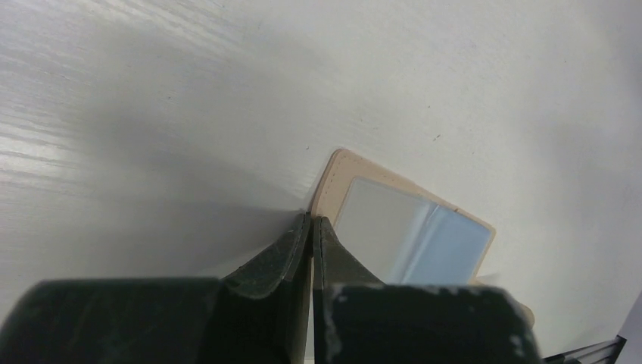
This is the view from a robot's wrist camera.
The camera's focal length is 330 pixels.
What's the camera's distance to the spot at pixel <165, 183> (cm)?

12 centimeters

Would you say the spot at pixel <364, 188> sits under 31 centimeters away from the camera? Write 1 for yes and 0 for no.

1

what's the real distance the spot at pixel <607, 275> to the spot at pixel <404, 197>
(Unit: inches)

17 inches

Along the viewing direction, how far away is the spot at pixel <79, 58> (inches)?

4 inches

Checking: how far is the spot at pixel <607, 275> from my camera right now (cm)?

43 centimeters

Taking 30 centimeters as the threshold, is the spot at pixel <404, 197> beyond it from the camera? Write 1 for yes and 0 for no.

0

